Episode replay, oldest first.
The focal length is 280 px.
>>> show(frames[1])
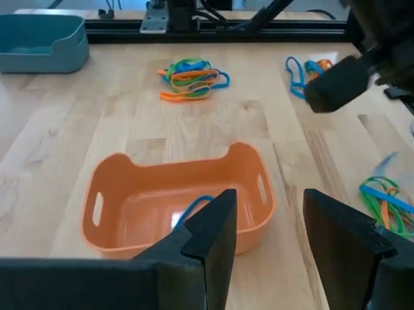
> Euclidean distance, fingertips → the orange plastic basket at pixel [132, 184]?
0.216 meters
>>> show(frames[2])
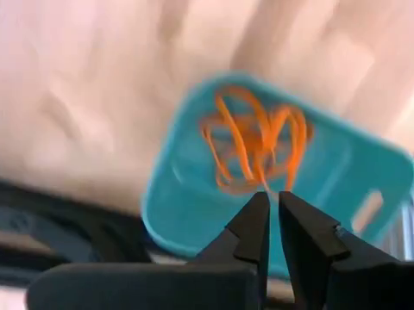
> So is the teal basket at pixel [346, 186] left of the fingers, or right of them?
right
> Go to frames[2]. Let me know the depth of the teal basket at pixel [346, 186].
0.220 meters
